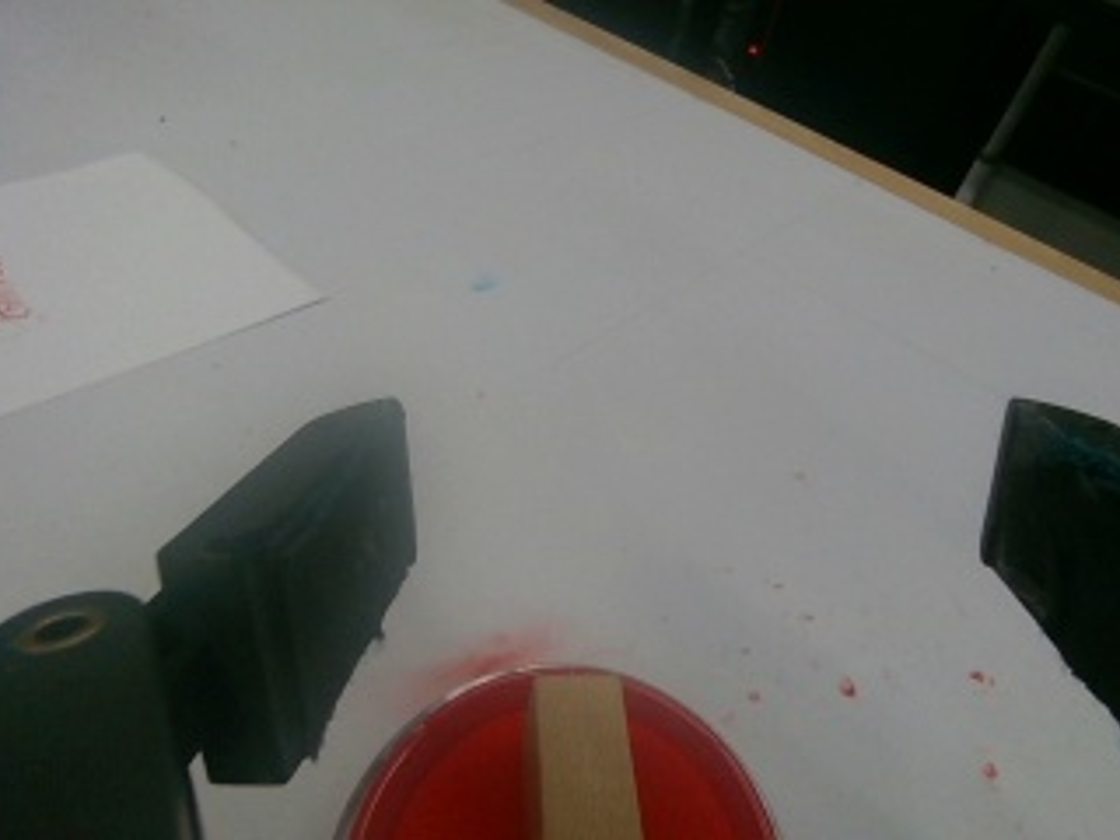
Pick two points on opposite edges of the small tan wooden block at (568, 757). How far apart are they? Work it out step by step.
Physical span ≈ 1.7 cm
Opposite edges: (526, 757), (631, 757)
Span in pixels = 631 − 526 = 105 px
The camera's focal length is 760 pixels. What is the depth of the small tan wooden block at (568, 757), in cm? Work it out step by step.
Distance = focal length × physical span ÷ span in pixels = 760 × 1.7 ÷ 105 = 12.3 cm
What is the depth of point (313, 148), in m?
0.319
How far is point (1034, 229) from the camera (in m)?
1.521
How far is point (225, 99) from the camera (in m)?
0.331
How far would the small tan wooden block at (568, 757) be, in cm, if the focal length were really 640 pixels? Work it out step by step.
Distance = focal length × physical span ÷ span in pixels = 640 × 1.7 ÷ 105 = 10.4 cm
